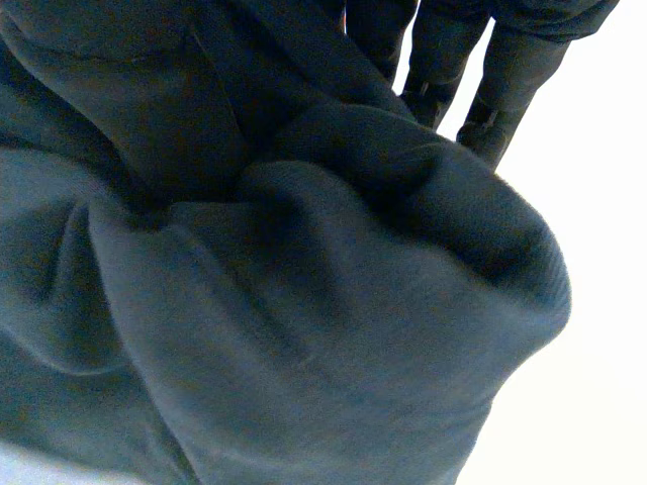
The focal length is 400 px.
Question: Less than 200 mm between the lens and the point at (566, 420)?
Answer: No.

Question: Measure how far the point at (595, 353) and the point at (559, 345) are from each other. [millimetres] Just the number.
Answer: 39

Question: Tell me the distance from the viewpoint to the point at (595, 353). [millimetres] Just the number.
Answer: 479

Question: Say whether the point at (588, 106) sits closer to the lens than the point at (612, 356) does.
Answer: No.

